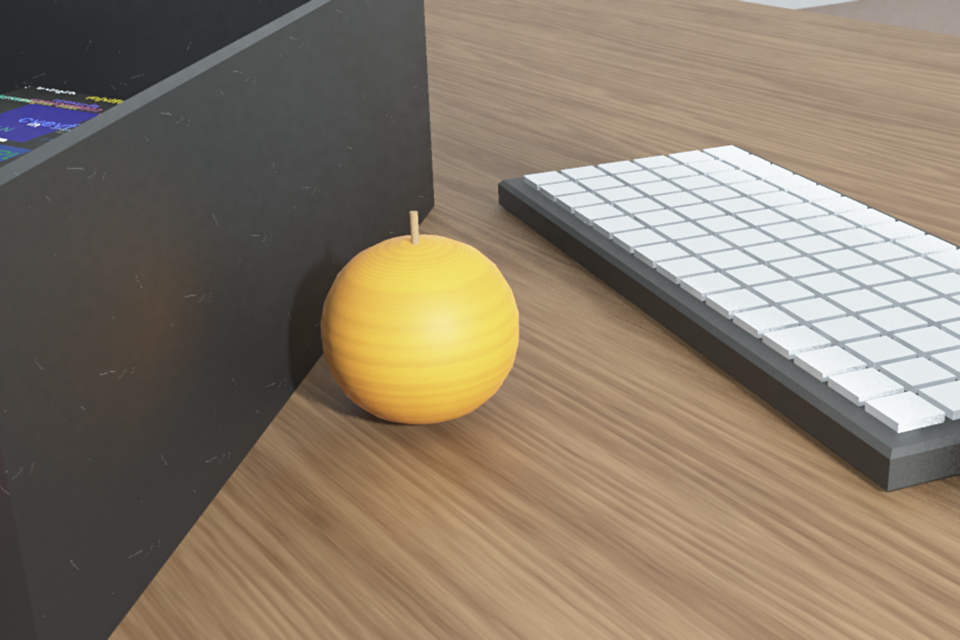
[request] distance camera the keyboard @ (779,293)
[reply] approximately 485 mm
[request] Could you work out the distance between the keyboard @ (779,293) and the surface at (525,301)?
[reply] approximately 101 mm
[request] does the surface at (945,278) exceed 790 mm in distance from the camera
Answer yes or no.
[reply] no
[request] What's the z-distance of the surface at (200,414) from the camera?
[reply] approximately 385 mm
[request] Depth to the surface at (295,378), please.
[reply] approximately 464 mm
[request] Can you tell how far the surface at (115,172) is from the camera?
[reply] approximately 328 mm
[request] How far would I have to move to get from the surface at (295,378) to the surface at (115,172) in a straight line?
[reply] approximately 149 mm
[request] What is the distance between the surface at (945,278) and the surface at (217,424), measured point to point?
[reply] approximately 268 mm
